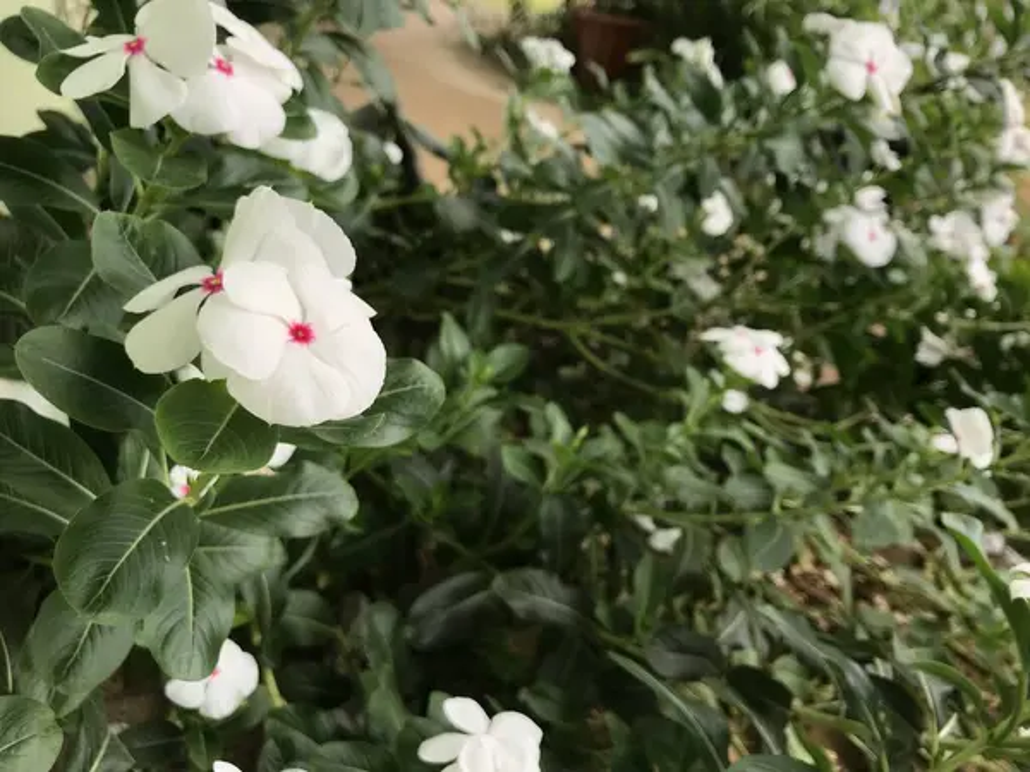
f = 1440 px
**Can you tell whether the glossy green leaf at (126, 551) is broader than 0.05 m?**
nope

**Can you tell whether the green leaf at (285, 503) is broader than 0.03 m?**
nope

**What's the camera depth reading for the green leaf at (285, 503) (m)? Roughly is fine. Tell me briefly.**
0.42 m or so.

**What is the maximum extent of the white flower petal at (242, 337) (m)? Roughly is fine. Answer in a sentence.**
It's 0.02 m long.

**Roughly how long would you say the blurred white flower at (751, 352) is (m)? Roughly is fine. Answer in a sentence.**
I'd put the blurred white flower at (751, 352) at 0.04 m.

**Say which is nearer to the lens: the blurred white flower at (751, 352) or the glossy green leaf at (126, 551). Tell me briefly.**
The glossy green leaf.

